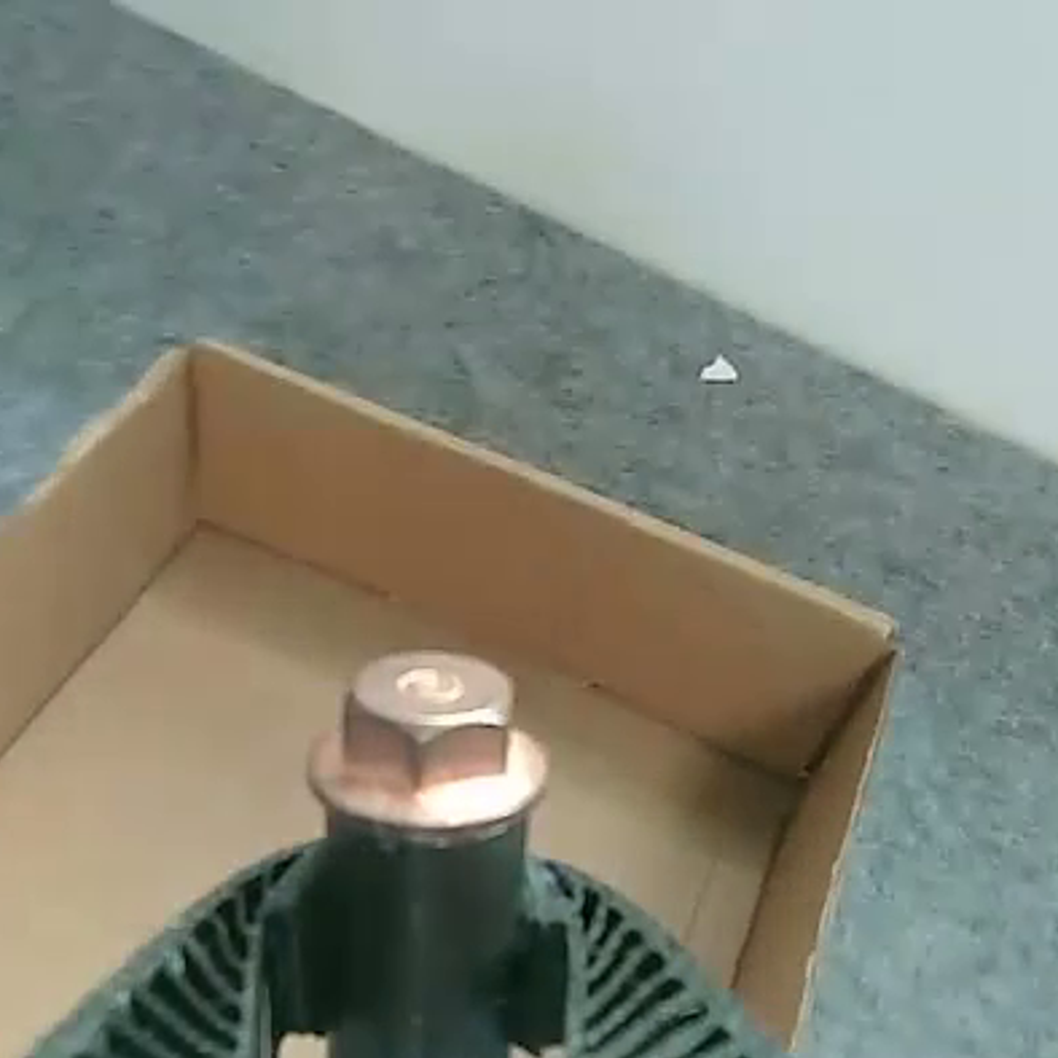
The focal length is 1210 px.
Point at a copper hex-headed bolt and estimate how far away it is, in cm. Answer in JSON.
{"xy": [425, 753], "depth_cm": 10.1}
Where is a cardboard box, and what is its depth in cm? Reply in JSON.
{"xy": [68, 745], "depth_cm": 24.3}
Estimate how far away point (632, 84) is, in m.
0.343
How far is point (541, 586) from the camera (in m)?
0.252
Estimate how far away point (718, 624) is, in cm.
23.8
